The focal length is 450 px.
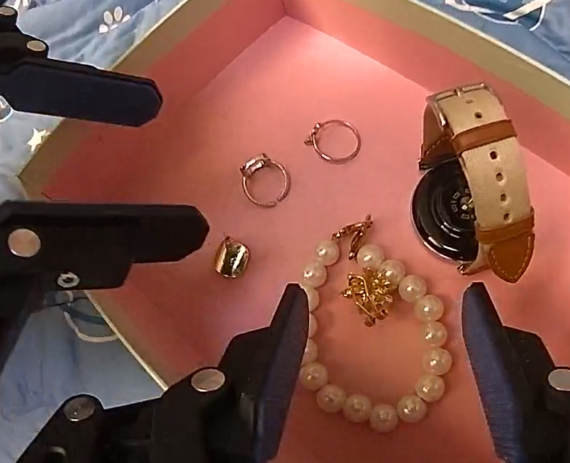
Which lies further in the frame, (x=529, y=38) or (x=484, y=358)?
(x=529, y=38)

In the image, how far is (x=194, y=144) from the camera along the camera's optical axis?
0.649 feet

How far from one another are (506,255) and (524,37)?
0.412 ft

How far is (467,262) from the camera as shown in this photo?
0.15m

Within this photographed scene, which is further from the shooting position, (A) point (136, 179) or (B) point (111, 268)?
(A) point (136, 179)

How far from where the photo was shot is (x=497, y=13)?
0.601 feet

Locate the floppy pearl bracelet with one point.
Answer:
[385,350]

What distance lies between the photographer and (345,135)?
181 mm

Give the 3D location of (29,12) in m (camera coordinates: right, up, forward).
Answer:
(-0.175, 0.130, 0.232)

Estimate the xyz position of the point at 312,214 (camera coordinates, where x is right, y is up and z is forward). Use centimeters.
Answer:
(1.1, 0.7, 17.4)

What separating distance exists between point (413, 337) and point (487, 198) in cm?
6.1

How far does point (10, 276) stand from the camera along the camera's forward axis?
81 millimetres

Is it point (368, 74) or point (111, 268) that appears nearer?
point (111, 268)

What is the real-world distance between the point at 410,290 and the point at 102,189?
141 mm

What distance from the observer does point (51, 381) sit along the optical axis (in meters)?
0.18

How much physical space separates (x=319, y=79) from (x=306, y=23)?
37mm

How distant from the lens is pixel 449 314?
0.487 feet

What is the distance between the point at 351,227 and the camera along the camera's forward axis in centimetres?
16.3
